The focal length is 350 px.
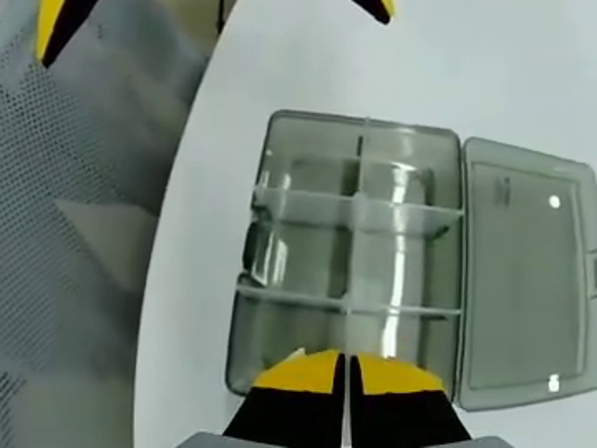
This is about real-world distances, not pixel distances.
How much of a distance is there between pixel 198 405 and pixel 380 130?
208mm

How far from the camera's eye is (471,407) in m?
0.152

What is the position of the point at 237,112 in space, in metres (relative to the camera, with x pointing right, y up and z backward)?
(-0.048, 0.085, -0.259)

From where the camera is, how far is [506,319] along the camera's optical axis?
0.176m

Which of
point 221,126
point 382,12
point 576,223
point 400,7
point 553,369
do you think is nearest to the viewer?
point 382,12

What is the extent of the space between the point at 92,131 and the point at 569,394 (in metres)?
0.362

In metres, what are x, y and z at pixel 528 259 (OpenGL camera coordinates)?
(0.142, -0.025, -0.185)

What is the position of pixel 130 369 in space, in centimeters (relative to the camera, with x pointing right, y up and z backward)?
(-12.2, -10.3, -21.5)

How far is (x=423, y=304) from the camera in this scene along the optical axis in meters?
0.205

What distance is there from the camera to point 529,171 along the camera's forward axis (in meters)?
0.196

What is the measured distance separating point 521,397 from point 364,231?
145 millimetres

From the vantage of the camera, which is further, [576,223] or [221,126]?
[221,126]

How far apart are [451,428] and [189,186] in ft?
0.735

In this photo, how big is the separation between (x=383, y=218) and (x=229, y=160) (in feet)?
0.388

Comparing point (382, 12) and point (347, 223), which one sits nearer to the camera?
point (382, 12)

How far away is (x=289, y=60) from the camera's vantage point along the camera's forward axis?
0.270 metres

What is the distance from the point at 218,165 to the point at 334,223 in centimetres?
9.4

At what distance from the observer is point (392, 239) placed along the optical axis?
220 mm

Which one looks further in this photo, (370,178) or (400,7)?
(400,7)

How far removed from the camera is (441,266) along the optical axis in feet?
0.643

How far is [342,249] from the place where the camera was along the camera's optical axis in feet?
0.726

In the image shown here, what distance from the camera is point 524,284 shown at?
18.1cm

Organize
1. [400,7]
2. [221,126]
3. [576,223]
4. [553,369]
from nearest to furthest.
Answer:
[553,369], [576,223], [221,126], [400,7]
